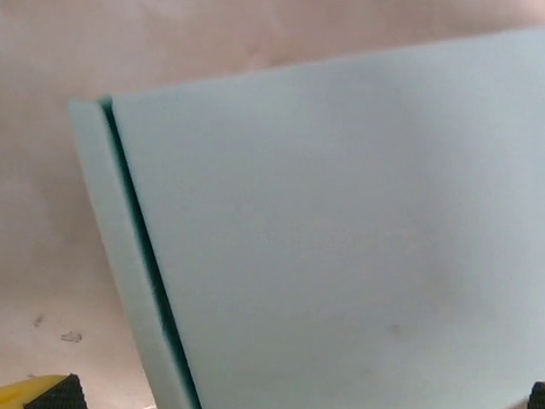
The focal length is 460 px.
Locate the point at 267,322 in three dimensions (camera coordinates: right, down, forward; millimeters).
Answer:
(-1, 26, 97)

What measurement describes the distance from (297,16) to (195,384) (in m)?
0.118

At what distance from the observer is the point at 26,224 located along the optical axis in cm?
12.7

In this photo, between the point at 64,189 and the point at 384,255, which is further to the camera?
the point at 64,189

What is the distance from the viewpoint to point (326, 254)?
0.337 ft

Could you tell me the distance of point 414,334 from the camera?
109 millimetres

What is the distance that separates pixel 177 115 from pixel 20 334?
0.256 ft

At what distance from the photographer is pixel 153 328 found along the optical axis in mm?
92

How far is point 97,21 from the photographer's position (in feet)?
0.444

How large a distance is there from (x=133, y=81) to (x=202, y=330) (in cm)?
8.0

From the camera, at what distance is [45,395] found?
0.266ft

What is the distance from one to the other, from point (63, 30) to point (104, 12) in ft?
0.042

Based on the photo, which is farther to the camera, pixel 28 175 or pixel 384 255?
pixel 28 175

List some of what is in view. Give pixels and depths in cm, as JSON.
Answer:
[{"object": "paper box", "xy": [378, 255], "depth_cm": 10.7}]

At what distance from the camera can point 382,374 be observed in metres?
0.106

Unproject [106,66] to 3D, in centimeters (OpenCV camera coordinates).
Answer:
(-4.7, -3.9, 13.5)

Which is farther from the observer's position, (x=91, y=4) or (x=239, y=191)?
(x=91, y=4)

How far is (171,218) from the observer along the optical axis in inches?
3.66
